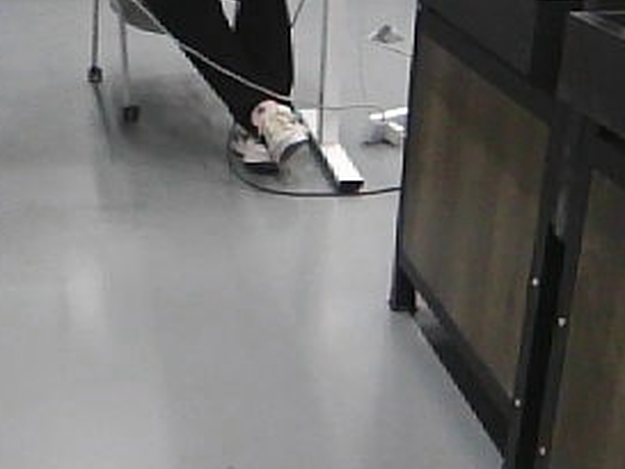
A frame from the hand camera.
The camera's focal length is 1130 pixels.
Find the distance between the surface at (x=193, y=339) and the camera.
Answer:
Maybe 222.8cm.
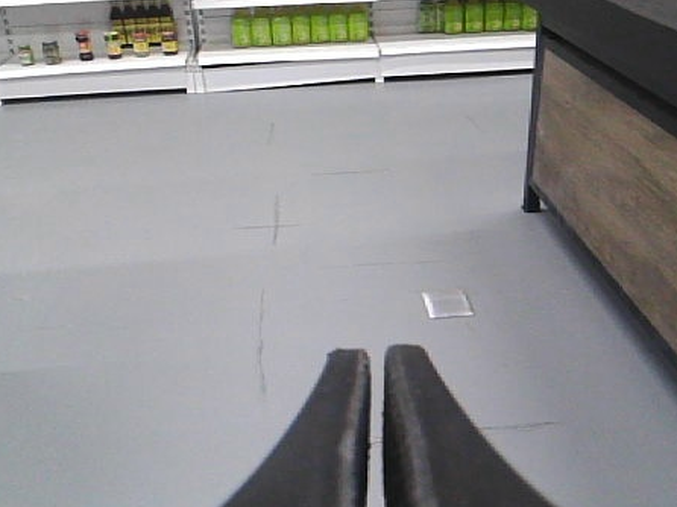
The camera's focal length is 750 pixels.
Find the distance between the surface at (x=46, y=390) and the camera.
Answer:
Maybe 171.8cm.
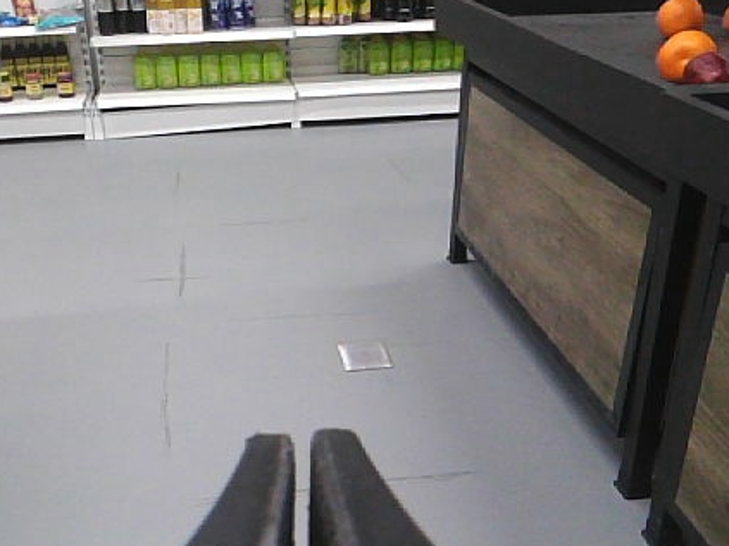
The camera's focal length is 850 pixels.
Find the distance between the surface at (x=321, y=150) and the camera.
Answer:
Maybe 365.9cm.
